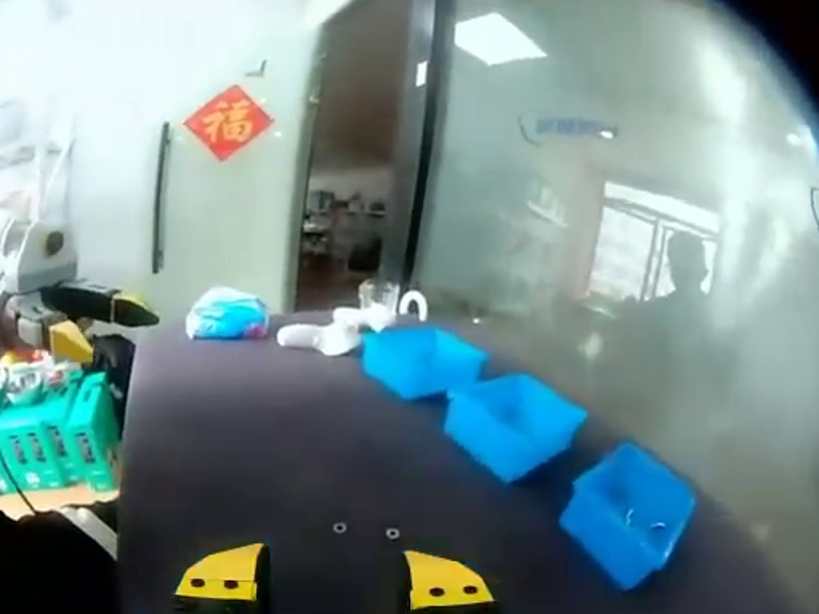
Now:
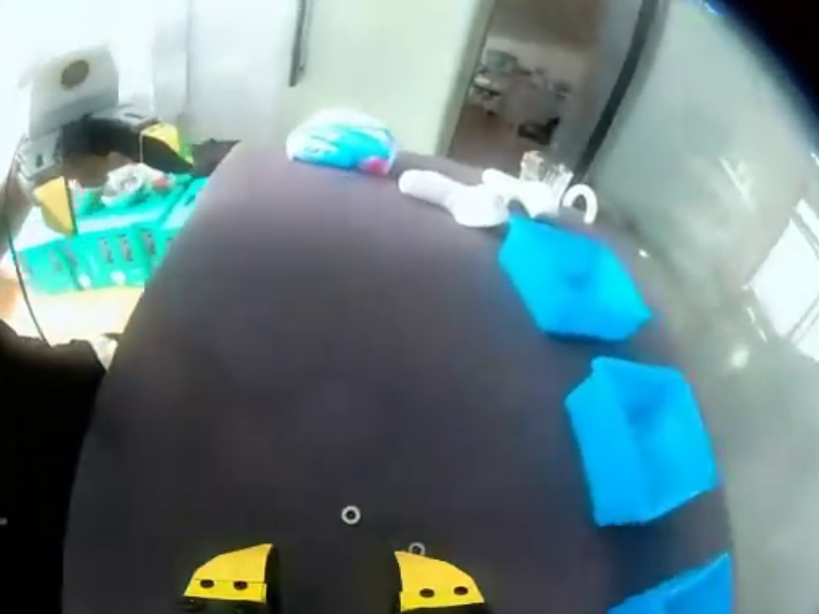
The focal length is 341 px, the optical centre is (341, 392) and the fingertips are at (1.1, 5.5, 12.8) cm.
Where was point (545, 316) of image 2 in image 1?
[406, 389]
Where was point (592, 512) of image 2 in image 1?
[497, 478]
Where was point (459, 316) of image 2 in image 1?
[350, 410]
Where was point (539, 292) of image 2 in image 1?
[397, 376]
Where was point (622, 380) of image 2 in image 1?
[480, 396]
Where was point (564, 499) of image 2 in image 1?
[473, 480]
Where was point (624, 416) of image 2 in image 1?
[492, 415]
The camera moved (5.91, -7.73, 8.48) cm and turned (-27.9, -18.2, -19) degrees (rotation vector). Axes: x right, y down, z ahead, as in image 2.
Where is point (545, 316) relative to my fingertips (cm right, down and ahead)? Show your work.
Same point in image 1: (406, 389)
Lens distortion: too large to triangulate
Depth ≈ 26.4 cm
Right of the camera ≈ 18.5 cm
Down from the camera ≈ -6.9 cm
From the fingertips = (right, down, depth) - fingertips = (18.5, -6.9, 26.4) - (1.1, 5.5, 12.8) = (17.4, -12.4, 13.6) cm
Would closing now pinch that exact spot? no
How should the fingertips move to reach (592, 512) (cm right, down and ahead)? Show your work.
Same point in image 1: (497, 478)
Lens distortion: too large to triangulate
Depth ≈ 18.7 cm
Right of the camera ≈ 18.3 cm
Down from the camera ≈ 8.7 cm
From the fingertips = (right, down, depth) - fingertips = (18.3, 8.7, 18.7) - (1.1, 5.5, 12.8) = (17.2, 3.2, 5.9) cm
Would closing now pinch that exact spot? no
